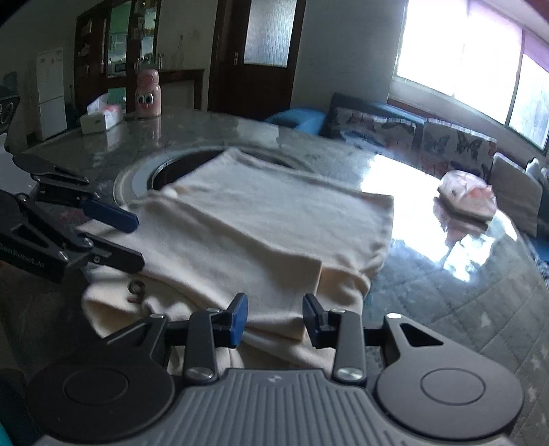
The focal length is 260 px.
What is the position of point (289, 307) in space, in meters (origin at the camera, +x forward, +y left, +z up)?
(0.181, -0.010, -0.051)

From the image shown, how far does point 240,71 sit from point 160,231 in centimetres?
259.2

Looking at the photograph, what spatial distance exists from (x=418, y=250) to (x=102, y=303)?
33.1 centimetres

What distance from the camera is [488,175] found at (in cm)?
135.8

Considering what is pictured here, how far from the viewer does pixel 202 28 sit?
1.834 m

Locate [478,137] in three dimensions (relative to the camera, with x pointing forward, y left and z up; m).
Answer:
(1.296, -1.485, 0.728)

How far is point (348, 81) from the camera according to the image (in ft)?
5.590

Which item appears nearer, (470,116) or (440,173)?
(440,173)

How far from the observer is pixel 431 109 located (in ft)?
6.414

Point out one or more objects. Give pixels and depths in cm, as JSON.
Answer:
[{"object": "tissue box", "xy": [101, 116], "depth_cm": 50.6}, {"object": "garment", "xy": [274, 223], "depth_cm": 28.2}]

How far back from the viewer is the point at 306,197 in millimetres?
341

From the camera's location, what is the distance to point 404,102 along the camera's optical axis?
1.894 metres

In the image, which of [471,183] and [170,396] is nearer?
[170,396]

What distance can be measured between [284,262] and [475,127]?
9.315 feet

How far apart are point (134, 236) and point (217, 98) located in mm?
2589

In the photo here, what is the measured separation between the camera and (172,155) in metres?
0.421

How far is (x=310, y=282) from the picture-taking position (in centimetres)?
19.3

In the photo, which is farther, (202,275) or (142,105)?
(142,105)
